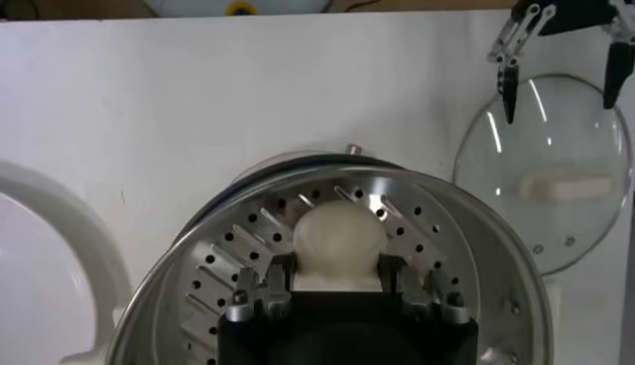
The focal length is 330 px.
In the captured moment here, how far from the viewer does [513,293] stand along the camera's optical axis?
257 mm

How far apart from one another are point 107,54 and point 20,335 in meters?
0.330

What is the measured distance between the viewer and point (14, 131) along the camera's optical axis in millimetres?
346

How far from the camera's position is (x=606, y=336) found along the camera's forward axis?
1.766 feet

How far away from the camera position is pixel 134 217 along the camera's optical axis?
1.251ft

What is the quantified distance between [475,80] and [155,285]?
43.7 cm

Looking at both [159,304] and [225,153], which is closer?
[159,304]

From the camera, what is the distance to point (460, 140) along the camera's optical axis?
44.2cm

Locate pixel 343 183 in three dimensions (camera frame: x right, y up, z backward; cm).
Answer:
(1.8, 0.2, -26.1)

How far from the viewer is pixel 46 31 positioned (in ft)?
1.110

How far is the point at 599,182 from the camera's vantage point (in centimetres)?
40.6

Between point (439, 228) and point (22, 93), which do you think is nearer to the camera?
point (439, 228)

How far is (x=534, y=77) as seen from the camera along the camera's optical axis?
45.1 cm

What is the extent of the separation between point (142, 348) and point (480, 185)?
430 mm

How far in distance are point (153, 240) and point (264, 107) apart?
206 mm

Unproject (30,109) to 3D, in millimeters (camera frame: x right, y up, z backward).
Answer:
(-308, 81, -346)

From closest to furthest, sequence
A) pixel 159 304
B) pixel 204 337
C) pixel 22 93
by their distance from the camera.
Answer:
pixel 159 304 < pixel 204 337 < pixel 22 93

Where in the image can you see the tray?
[228, 268]

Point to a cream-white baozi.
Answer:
(337, 241)
